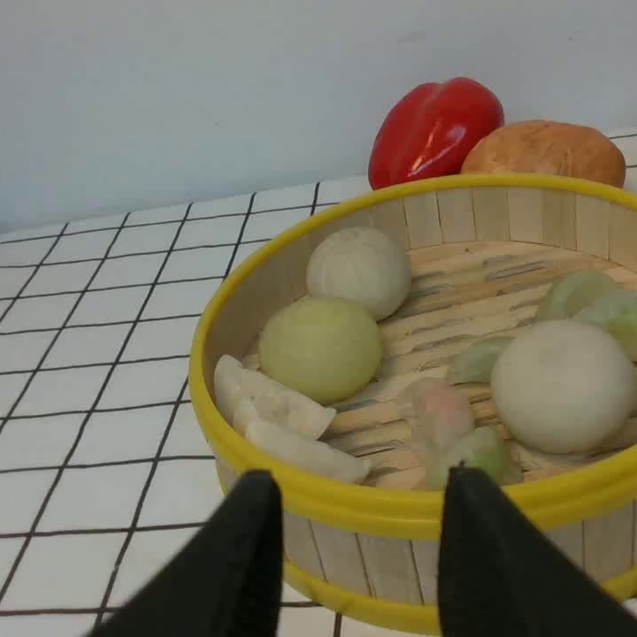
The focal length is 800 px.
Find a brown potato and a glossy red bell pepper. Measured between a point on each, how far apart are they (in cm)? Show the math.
Brown potato: pixel (547, 147), depth ≈ 43.2 cm
Glossy red bell pepper: pixel (448, 113), depth ≈ 46.8 cm
Gap in the image plane ≈ 5.6 cm
Depth gap = 46.8 - 43.2 = 3.6 cm
Distance = √(gap in the image plane² + depth gap²) = √(5.6² + 3.6²) = 6.7 cm
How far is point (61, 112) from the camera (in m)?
0.559
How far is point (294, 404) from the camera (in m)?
0.310
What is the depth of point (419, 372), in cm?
34.7
